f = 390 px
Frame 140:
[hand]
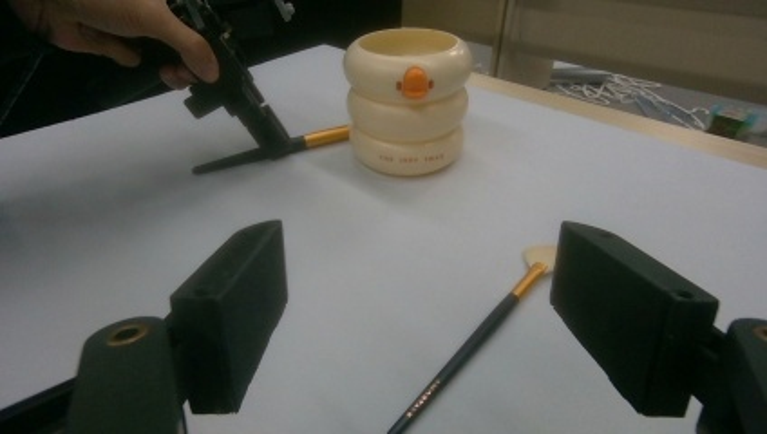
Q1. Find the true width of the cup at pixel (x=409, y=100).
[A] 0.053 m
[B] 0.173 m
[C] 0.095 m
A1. C

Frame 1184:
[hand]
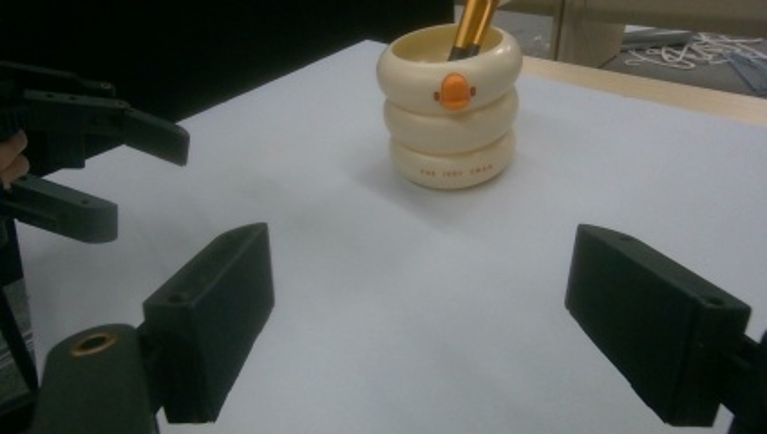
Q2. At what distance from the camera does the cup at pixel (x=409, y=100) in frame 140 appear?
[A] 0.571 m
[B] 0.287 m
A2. B

